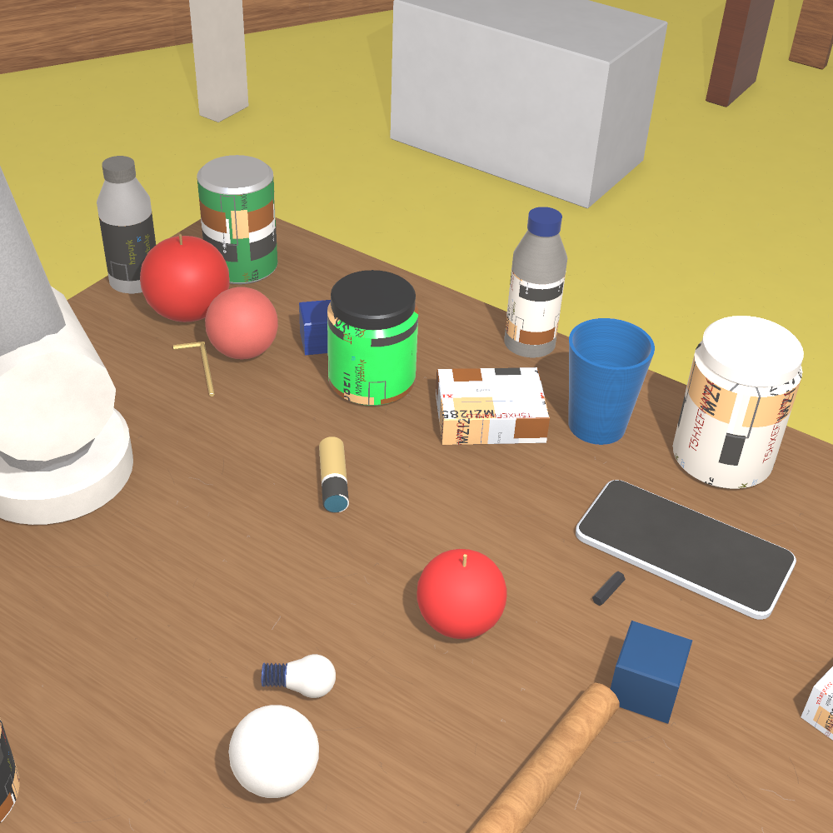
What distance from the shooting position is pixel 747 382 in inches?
35.91

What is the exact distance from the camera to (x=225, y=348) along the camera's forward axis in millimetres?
1066

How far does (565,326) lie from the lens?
245.3 cm

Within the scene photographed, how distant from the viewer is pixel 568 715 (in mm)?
782

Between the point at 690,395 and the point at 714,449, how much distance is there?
0.158 feet

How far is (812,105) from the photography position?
10.848ft

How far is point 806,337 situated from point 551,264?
5.137ft

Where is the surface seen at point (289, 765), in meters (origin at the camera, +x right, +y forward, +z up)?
(-0.078, 0.720, -0.214)

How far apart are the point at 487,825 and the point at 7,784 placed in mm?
296

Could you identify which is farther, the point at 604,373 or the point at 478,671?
the point at 604,373

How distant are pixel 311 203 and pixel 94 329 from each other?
172.7 centimetres

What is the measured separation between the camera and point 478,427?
1005 mm

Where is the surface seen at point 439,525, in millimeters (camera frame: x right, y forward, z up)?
(18, 943, -87)

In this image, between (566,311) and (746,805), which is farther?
(566,311)

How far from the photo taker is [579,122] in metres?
2.708

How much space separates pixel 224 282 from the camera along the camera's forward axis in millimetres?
1114

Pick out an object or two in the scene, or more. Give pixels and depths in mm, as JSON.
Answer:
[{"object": "ball", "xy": [241, 322], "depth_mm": 1052}]

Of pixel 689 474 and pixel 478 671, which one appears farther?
pixel 689 474
